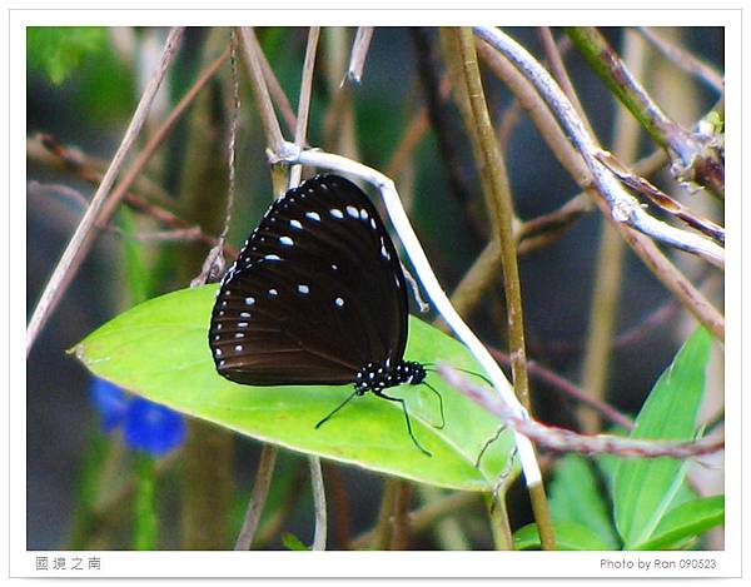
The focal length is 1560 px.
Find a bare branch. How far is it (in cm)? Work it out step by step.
Position in the image: (99, 200)
Edge pixels: (26, 356), (182, 28)
Apparent span = √((182 − 26)² + (356 − 28)²) = 363 px
Actual span ≈ 7.7 cm
Depth = focal length × actual span ÷ apparent span = 1560 × 7.7 ÷ 363 = 33.1 cm
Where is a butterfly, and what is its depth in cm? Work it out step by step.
Position in the image: (317, 299)
Edge pixels: (292, 189), (342, 407)
Apparent span = √((342 − 292)² + (407 − 189)²) = 224 px
Actual span ≈ 4.9 cm
Depth = focal length × actual span ÷ apparent span = 1560 × 4.9 ÷ 224 = 34.1 cm
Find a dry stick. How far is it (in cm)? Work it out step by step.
Position in the image: (507, 253)
Edge pixels: (466, 28), (548, 550)
Apparent span = √((548 − 466)² + (550 − 28)²) = 528 px
Actual span ≈ 10.9 cm
Depth = focal length × actual span ÷ apparent span = 1560 × 10.9 ÷ 528 = 32.2 cm
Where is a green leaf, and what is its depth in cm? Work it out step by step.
Position in the image: (293, 413)
Edge pixels: (86, 338), (507, 451)
Apparent span = √((507 − 86)² + (451 − 338)²) = 436 px
Actual span ≈ 9.1 cm
Depth = focal length × actual span ÷ apparent span = 1560 × 9.1 ÷ 436 = 32.6 cm
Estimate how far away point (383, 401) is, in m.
0.337
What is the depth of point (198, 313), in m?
0.341
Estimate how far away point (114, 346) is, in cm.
33.1
